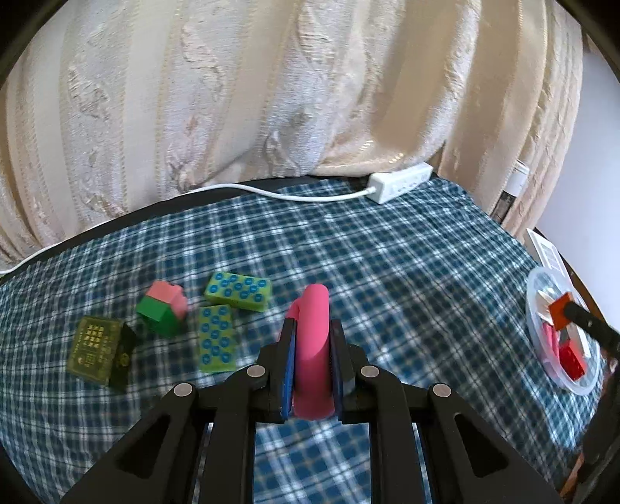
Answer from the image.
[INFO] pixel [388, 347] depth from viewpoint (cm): 20
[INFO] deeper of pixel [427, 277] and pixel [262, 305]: pixel [427, 277]
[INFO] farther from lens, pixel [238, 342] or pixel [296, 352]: pixel [238, 342]
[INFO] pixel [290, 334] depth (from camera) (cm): 10
